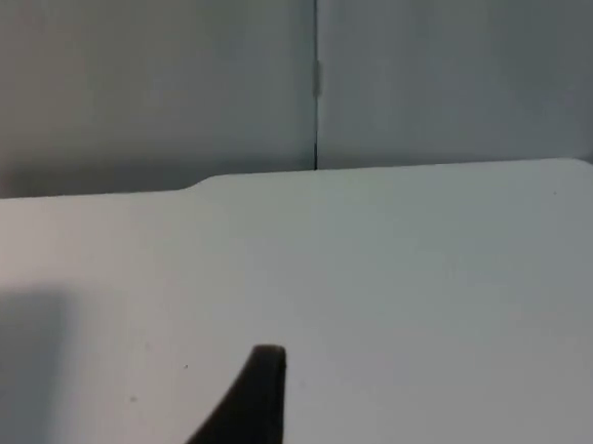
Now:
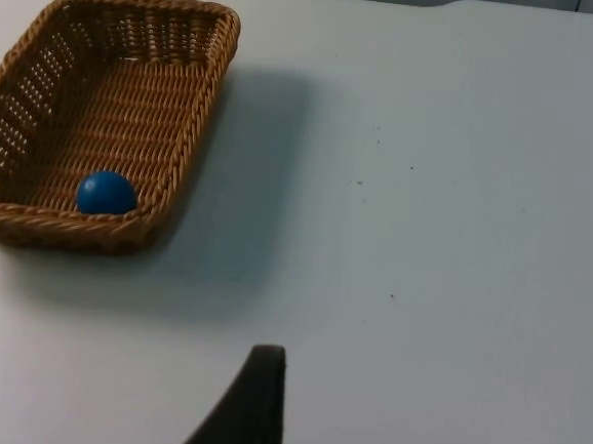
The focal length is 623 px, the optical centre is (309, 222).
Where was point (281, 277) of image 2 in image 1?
out of view
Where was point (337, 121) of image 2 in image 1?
[99, 331]
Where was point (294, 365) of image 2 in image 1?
out of view
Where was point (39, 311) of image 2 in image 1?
out of view
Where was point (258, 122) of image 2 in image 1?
[7, 354]
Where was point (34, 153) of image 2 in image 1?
out of view
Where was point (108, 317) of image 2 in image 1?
out of view
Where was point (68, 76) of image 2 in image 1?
out of view
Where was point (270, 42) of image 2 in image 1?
[15, 255]
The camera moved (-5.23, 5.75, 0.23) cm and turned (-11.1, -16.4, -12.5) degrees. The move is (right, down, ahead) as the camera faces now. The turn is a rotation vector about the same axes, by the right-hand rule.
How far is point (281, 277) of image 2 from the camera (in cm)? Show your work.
In image 1: out of view, so can't triangulate
Depth ≈ 47.3 cm
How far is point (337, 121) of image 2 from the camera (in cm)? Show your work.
In image 1: (99, 331)
Lens distortion: small
Corrected for the turn = (99, 331) rotated by (11.1, 16.4, 12.5) degrees = (281, 181)
Parallax in y = 181 − 121 = 60 px
Pixels from centre = 181 − 222 = -41 px
Depth = (focal length × move down − pixels from centre × move ahead) ÷ parallax = (623 × 5.75 − (-41) × 0.23) ÷ 60 = (3582.25 − (-9.43)) ÷ 60 = 3591.68 ÷ 60 = 59.9 cm
